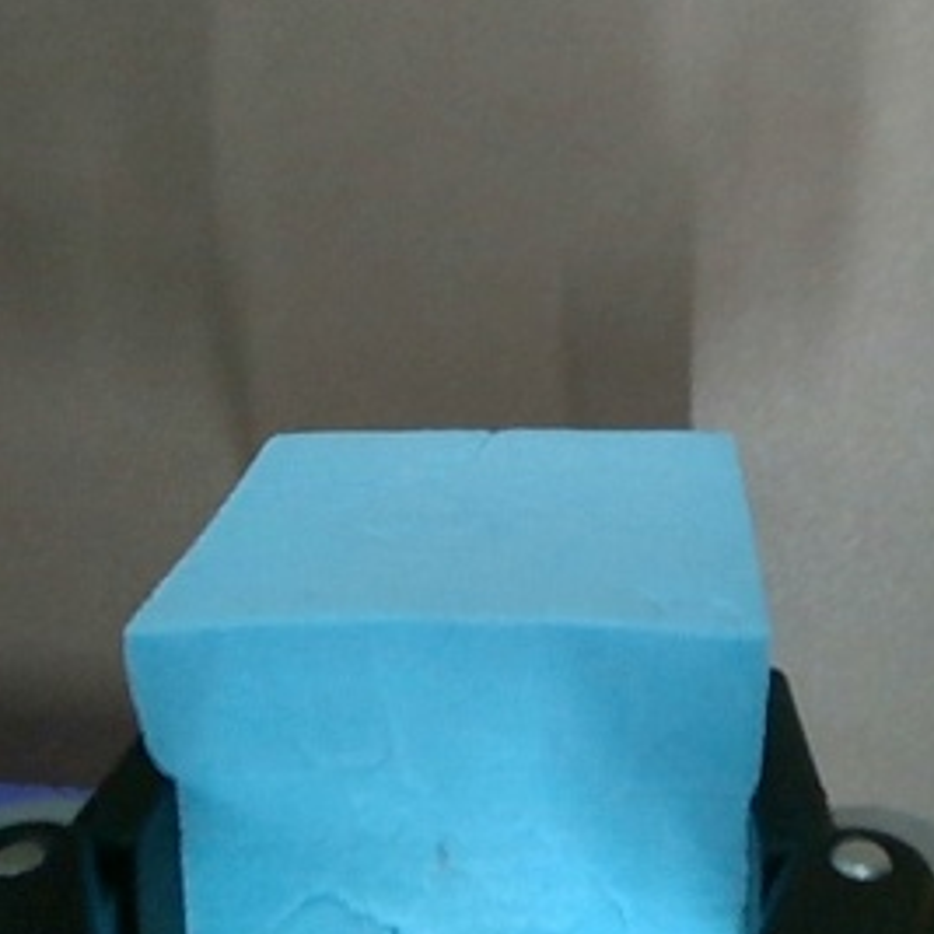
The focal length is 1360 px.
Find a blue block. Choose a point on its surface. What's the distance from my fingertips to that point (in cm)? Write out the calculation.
Where the fingertips would meet: at (482, 782), depth ≈ 16.4 cm
Blue block: at (453, 666), depth ≈ 12.5 cm
Forward = object depth − fingertip depth = 12.5 − 16.4 = -3.9 cm
Right of the fingertips ≈ 0.0 cm
Down from the fingertips ≈ -2.6 cm
Total distance = √(forward² + right² + down²) = √((-3.9)² + 0.0² + (-2.6)²) = 4.7 cm
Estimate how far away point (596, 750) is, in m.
0.13
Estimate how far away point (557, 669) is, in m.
0.12
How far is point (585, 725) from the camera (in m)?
0.13
